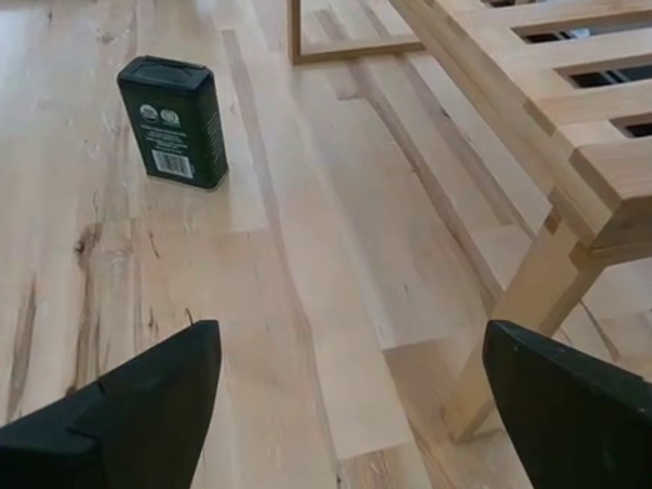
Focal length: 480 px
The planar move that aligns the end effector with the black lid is 11cm to the left and 6cm up.
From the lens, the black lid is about 31cm away.
